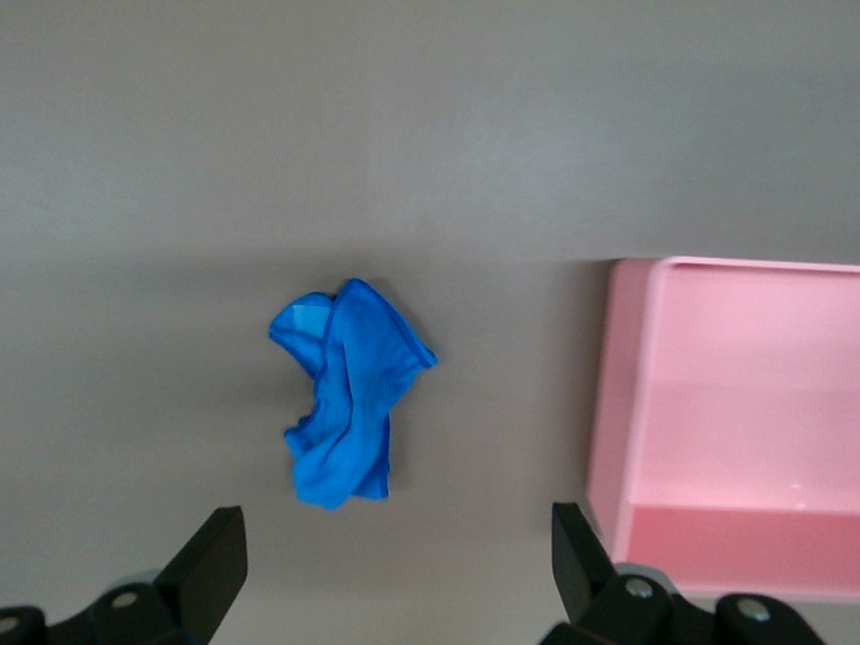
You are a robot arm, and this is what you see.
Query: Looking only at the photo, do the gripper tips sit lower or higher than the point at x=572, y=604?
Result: higher
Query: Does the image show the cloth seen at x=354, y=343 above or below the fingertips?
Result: above
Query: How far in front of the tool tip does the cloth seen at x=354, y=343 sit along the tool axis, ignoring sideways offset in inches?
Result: 9.4
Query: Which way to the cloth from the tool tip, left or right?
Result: left
